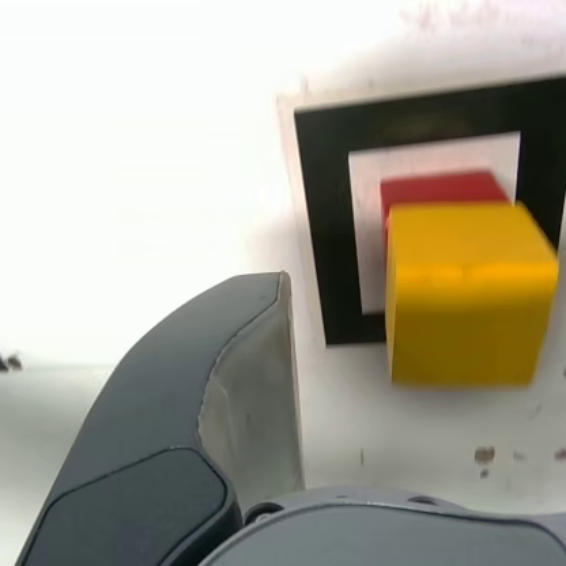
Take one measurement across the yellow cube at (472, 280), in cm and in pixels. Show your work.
True size ≈ 5.5 cm
Edges: (472, 203), (472, 385)
Size in pixels = 385 − 203 = 182 px
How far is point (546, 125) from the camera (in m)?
0.185
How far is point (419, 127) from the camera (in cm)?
19.0
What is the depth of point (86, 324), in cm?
25.7
